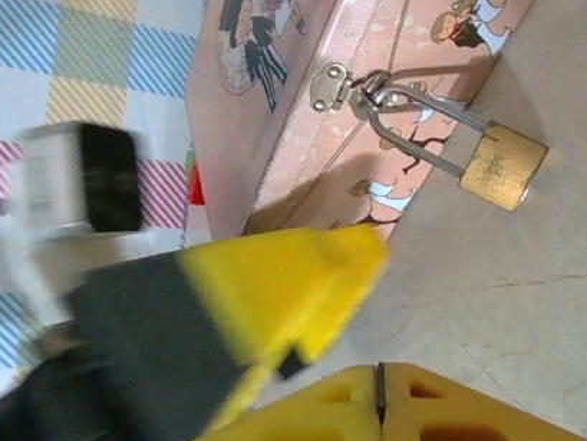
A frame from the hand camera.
Q1. How far should the jaws open to grab the padlock? Use m. Roughly is fine.
A1. 0.03

Q2. Can u tell how long the padlock is
Use m. Roughly is fine.
A2. 0.07

Q3. what is distance of the padlock to the camera
Use m. Roughly is fine.
A3. 0.22

